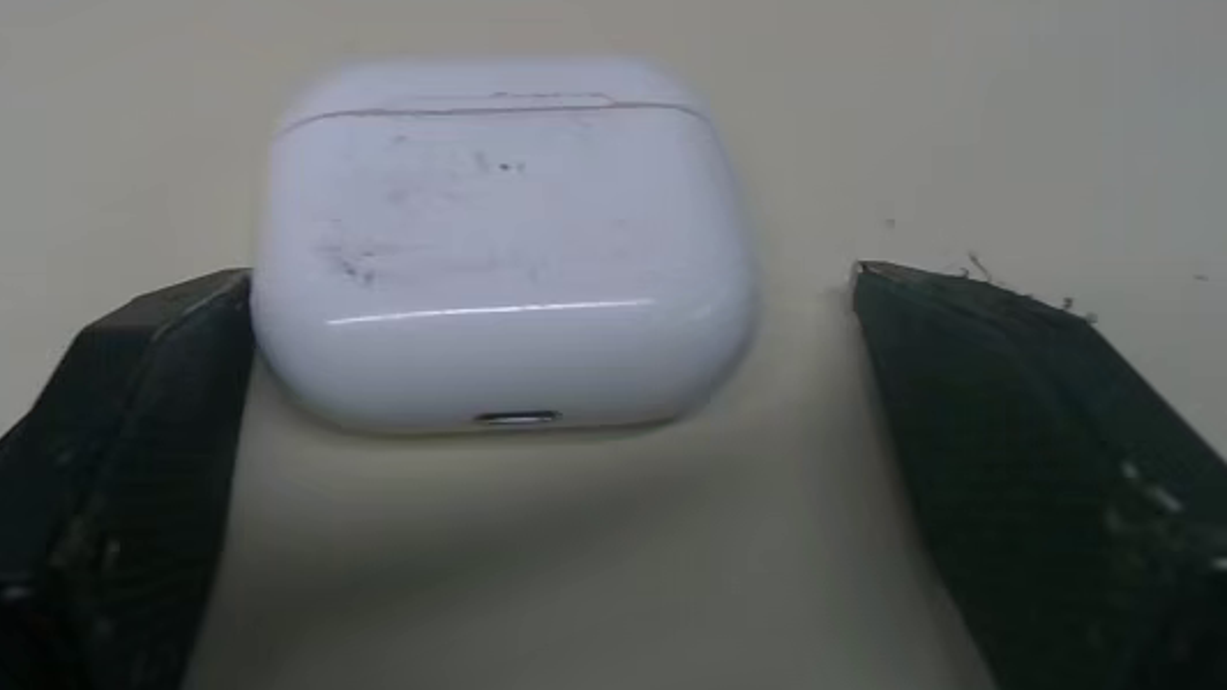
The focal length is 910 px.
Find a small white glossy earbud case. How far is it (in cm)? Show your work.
Pixel: (506, 243)
Edge pixels: (260, 250), (746, 239)
Size in pixels = sqrt((746 - 260)^2 + (250 - 239)^2) = 486 px
Real size: about 4.9 cm
Depth = focal length * real size / size in pixels = 910 * 4.9 / 486 = 9.2 cm
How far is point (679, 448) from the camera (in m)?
0.095
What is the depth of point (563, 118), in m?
0.100
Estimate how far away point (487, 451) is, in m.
0.095
